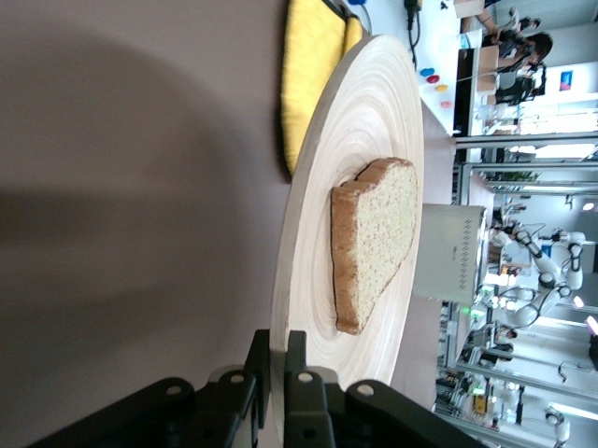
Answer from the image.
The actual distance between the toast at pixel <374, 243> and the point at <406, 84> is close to 12.6 centimetres.
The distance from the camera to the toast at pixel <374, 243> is 25.0 centimetres.
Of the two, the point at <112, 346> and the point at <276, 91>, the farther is the point at <276, 91>.
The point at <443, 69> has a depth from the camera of 123.3 centimetres.
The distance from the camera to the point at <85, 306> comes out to 24.1 centimetres.
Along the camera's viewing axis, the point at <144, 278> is 27.9 centimetres out.
